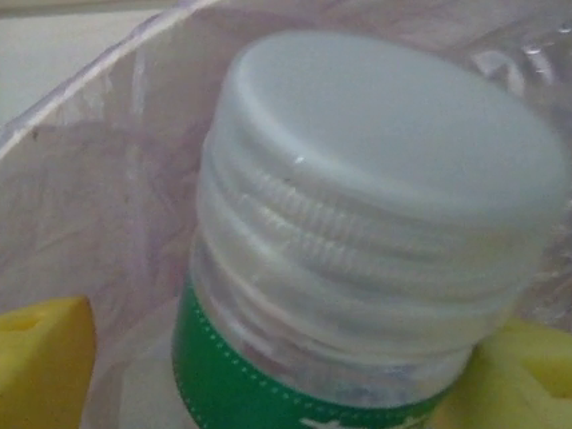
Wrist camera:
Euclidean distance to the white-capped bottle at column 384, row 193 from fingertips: 4.5 centimeters
